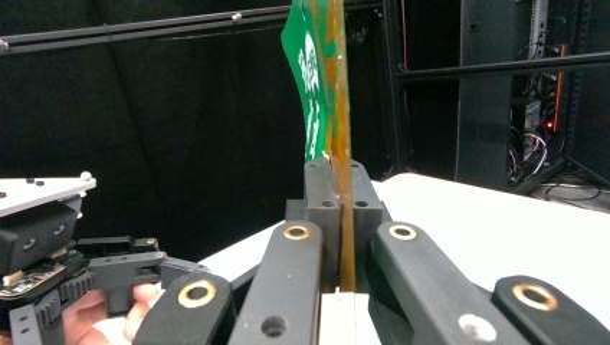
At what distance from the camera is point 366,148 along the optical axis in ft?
4.615

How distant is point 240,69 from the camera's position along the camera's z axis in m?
1.027

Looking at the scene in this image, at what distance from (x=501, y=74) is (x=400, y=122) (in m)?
0.459

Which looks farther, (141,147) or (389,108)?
(389,108)

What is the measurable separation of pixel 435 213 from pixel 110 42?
88.6 cm

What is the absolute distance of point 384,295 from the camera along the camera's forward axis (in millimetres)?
72

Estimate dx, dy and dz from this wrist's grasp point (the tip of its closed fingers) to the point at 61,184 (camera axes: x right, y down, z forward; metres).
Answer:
(-0.170, 0.002, 0.094)

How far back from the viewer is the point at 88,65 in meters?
0.818

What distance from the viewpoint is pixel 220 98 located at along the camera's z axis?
1.010 meters

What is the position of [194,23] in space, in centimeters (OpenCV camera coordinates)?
(-31.9, -43.3, 90.5)

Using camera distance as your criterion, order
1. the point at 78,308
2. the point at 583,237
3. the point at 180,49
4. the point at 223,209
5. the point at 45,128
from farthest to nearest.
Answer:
the point at 223,209 > the point at 180,49 > the point at 45,128 > the point at 583,237 > the point at 78,308

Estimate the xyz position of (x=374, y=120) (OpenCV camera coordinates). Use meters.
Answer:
(0.315, -0.234, 1.400)

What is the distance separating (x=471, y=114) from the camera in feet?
4.108

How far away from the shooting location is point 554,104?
1532mm

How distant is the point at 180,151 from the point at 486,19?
1.254 meters

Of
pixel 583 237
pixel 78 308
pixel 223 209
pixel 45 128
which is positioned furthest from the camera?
pixel 223 209

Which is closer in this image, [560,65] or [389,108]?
[560,65]

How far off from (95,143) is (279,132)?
0.569 meters

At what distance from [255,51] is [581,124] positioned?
1.517 m

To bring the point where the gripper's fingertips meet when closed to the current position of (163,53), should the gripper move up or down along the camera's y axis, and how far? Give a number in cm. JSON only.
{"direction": "up", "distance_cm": 35.0}

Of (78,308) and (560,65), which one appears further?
(560,65)

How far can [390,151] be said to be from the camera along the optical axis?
1.443m

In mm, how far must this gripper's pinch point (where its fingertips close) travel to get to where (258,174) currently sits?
1029

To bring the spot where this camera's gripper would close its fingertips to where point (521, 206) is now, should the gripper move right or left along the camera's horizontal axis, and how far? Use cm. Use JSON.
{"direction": "right", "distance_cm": 27.5}

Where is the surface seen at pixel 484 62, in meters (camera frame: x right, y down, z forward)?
(0.728, -0.445, 1.259)

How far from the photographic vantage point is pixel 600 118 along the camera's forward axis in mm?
1321

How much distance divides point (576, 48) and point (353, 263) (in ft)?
6.254
